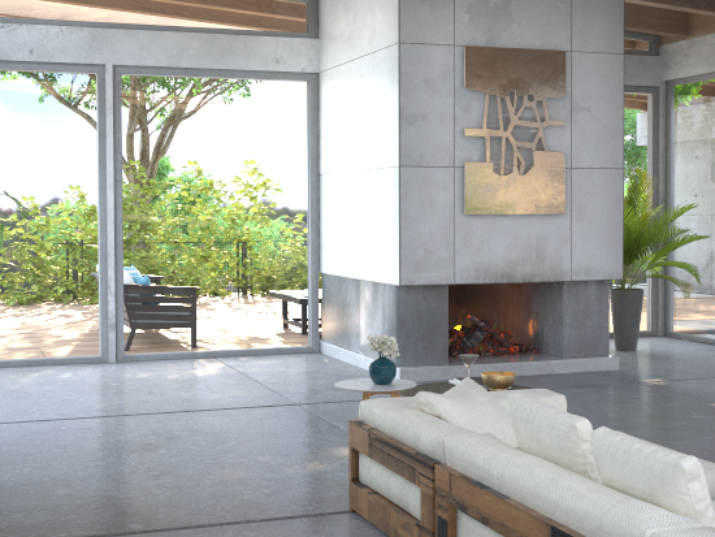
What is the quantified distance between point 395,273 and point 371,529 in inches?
172

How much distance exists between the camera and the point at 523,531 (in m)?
3.64

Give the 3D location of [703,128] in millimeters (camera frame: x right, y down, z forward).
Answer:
(3529, -1431, 11660)

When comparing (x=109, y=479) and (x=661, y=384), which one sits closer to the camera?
(x=109, y=479)

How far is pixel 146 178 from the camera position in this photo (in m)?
10.6

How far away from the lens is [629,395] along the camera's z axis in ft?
27.7

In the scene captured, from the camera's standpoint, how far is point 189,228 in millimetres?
10701

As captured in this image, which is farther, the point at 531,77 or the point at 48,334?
the point at 48,334

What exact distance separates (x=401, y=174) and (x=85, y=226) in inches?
122

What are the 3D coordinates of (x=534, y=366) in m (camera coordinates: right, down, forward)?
(1.47, 0.81, 9.54)

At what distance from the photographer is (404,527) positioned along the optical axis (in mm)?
4612

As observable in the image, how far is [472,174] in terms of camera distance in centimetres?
923

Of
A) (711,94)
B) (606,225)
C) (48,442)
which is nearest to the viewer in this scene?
(48,442)

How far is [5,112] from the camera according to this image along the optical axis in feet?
33.2

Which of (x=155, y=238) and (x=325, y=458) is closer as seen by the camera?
(x=325, y=458)

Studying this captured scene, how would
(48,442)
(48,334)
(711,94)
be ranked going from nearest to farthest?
(48,442), (48,334), (711,94)

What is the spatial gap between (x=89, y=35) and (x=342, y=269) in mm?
3072

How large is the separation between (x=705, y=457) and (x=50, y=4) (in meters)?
6.91

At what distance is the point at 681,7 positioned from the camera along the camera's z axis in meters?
10.4

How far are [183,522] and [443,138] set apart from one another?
191 inches

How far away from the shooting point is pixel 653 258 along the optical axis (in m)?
11.0

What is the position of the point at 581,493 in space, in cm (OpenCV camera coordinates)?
(67, 67, 343)

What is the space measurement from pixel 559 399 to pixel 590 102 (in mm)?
4817
